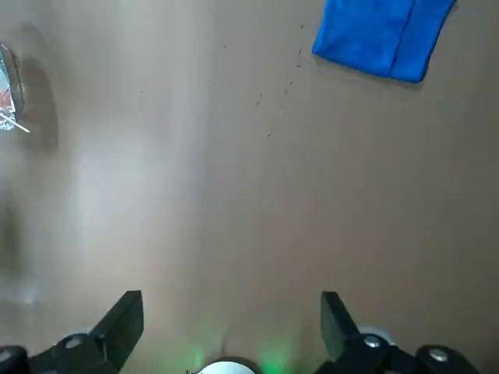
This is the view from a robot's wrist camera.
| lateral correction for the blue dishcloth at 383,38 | right |
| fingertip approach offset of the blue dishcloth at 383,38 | 32 cm |
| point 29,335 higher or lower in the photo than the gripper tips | lower |
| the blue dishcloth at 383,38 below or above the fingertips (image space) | above |
